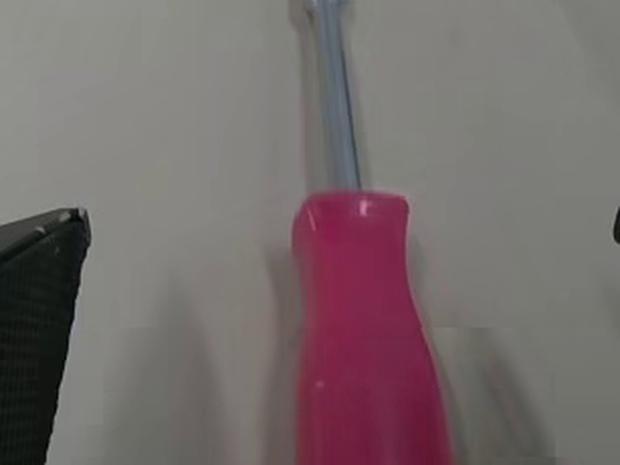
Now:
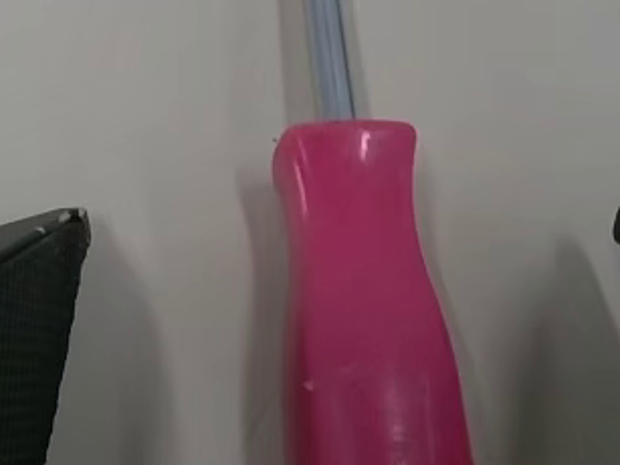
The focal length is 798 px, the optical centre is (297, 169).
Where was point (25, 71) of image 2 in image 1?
[64, 144]
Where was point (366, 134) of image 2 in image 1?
moved
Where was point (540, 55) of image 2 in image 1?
[469, 99]
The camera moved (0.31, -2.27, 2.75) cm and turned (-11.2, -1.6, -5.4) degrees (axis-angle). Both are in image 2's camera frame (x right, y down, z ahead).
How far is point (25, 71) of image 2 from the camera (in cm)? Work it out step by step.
Match in image 1: (64, 144)
Lens distortion: small
Without the rotation = (64, 144) rotated by (11.2, 1.6, 5.4) degrees = (93, -36)
Shift in y = -36 - 71 = -107 px
Pixels from centre = -36 - 169 = -205 px
Depth = (focal length · move down - pixels from centre · move ahead) / shift = (798 · (-2.27) - (-205) · 2.75) / (-107) = (-1811.46 - (-563.75)) / (-107) = -1247.71 / (-107) = 11.7 cm
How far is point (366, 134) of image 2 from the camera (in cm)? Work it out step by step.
Match in image 1: it moved, so can't triangulate
Depth by eye ≈ 9.9 cm
